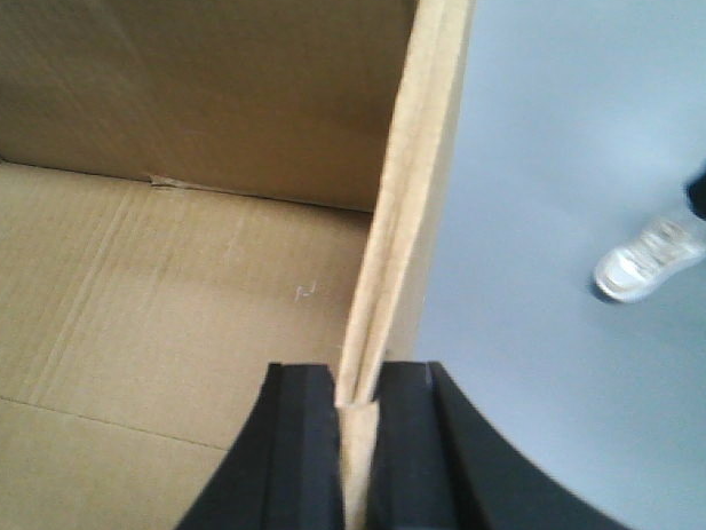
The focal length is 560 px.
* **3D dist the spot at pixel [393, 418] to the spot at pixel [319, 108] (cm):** 19
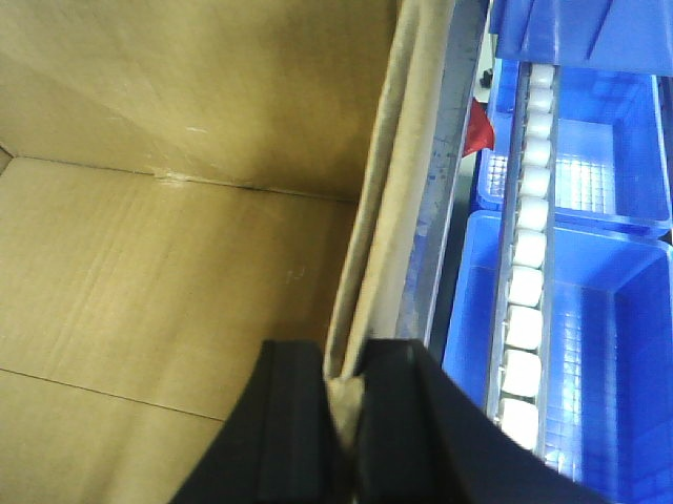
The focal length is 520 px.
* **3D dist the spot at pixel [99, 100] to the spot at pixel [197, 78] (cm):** 8
